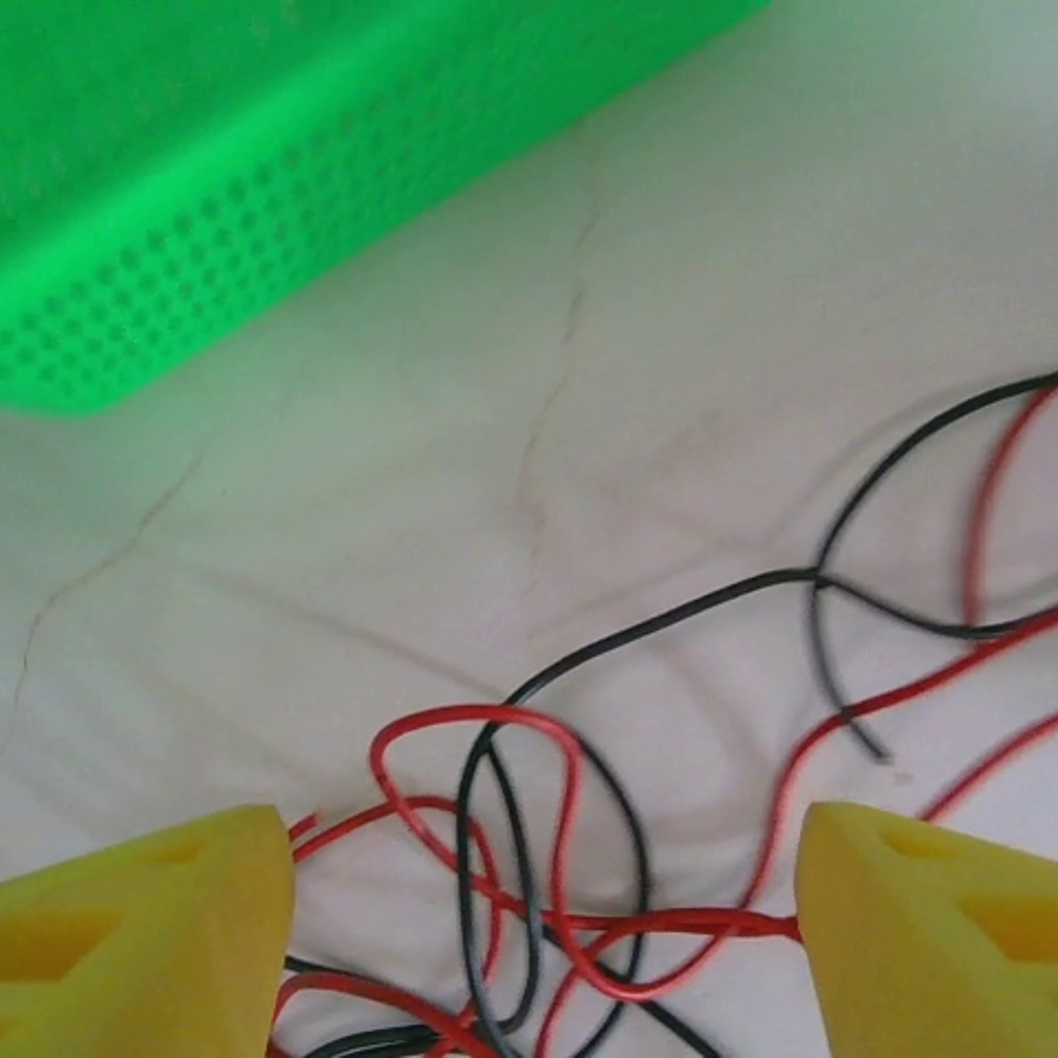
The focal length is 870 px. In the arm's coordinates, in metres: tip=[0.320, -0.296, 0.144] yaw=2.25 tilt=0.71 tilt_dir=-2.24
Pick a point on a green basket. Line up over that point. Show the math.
Green basket: pixel (137, 181)
Going straight down, the gripper lands at: (640, 790)
Offset right in the image ≈ -0.080 m
Offset up in the image ≈ 0.114 m
Image right, in the arm's axes = (cos(yaw), sin(yaw)) = (cos(2.25), sin(2.25)) = (-0.628, 0.778)
Image up, in the arm's axes = (-sin(yaw), cos(yaw)) = (-0.778, -0.628)
Move = offset right × image right + offset up × image up = -0.080 × (-0.628, 0.778) + 0.114 × (-0.778, -0.628) = (-0.038, -0.134) m
New position = tip + move = (0.320, -0.296) + (-0.038, -0.134) = (0.282, -0.430) m
Length of the move = √((-0.038)² + (-0.134)²) = 0.139 m
Lined up already (within 0.02 m)? 0.139 ≥ 0.02, so no
